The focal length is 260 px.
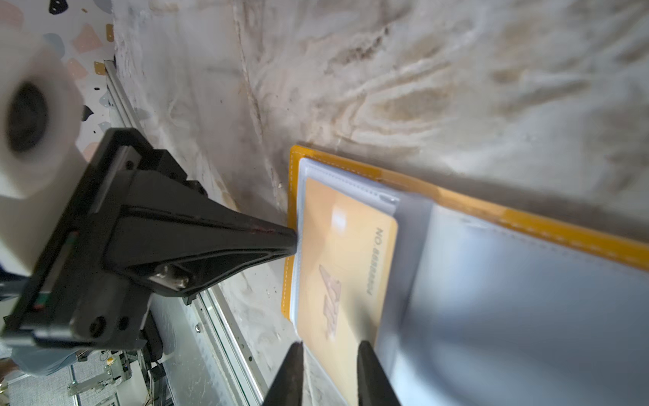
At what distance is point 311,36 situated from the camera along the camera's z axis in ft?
0.385

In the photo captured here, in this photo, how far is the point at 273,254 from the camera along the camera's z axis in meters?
0.138

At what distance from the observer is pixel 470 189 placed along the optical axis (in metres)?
0.081

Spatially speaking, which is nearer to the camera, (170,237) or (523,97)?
(523,97)

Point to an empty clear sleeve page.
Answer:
(544, 320)

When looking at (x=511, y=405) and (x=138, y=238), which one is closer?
(x=511, y=405)

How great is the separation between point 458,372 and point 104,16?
603 millimetres

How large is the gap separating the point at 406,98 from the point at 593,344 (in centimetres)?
8.2

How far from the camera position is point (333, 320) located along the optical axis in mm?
114

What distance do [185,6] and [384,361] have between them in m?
0.258

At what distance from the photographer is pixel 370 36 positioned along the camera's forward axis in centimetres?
9.7

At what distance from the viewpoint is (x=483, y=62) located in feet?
0.242

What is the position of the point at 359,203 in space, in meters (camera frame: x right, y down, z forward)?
(0.013, 0.000, 0.095)

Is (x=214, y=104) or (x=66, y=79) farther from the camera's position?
(x=214, y=104)

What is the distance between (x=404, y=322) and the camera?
0.098 meters

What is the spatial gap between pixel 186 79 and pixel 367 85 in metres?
0.190

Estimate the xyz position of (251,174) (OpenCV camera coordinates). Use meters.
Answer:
(-0.049, -0.018, 0.176)

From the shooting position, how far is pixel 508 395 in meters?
0.075
